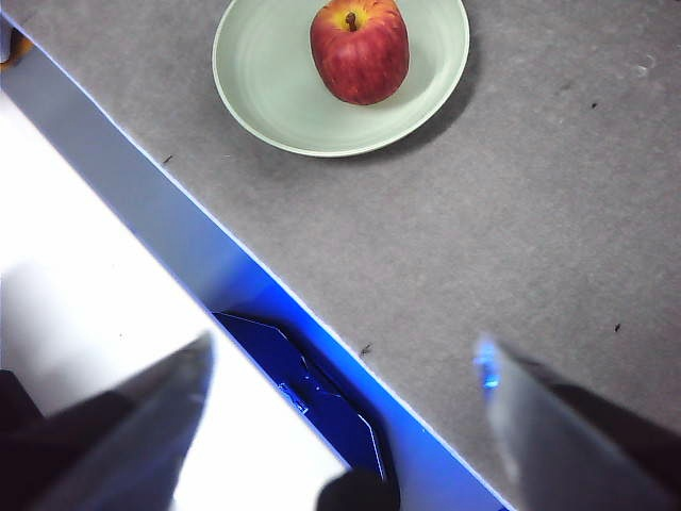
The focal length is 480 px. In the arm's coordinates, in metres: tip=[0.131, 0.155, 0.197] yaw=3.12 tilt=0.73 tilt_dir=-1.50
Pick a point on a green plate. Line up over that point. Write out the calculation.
Green plate: at (270, 87)
Going straight down, the gripper lands at: (369, 397)
Gap right in the picture ≈ -0.078 m
Gap up in the picture ≈ 0.243 m
Picture right, in the arm's axes = (cos(yaw), sin(yaw)) = (cos(3.12), sin(3.12)) = (-1.000, 0.022)
Picture up, in the arm's axes = (-sin(yaw), cos(yaw)) = (-0.022, -1.000)
Move = gap right × picture right + gap up × picture up = -0.078 × (-1.000, 0.022) + 0.243 × (-0.022, -1.000) = (0.073, -0.245) m
New position = tip + move = (0.131, 0.155) + (0.073, -0.245) = (0.204, -0.090) m
Distance to move = √(0.073² + (-0.245)²) = 0.256 m
Lined up already (within 0.02 m)? 0.256 ≥ 0.02, so no
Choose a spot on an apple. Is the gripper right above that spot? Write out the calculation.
Apple: at (358, 36)
Going straight down, the gripper lands at: (369, 397)
Gap right in the picture ≈ -0.004 m
Gap up in the picture ≈ 0.224 m
Picture right, in the arm's axes = (cos(yaw), sin(yaw)) = (cos(3.12), sin(3.12)) = (-1.000, 0.022)
Picture up, in the arm's axes = (-sin(yaw), cos(yaw)) = (-0.022, -1.000)
Move = gap right × picture right + gap up × picture up = -0.004 × (-1.000, 0.022) + 0.224 × (-0.022, -1.000) = (-0.001, -0.224) m
New position = tip + move = (0.131, 0.155) + (-0.001, -0.224) = (0.130, -0.069) m
Distance to move = √((-0.001)² + (-0.224)²) = 0.224 m
Lined up (within 0.02 m)? 0.224 ≥ 0.02, so no
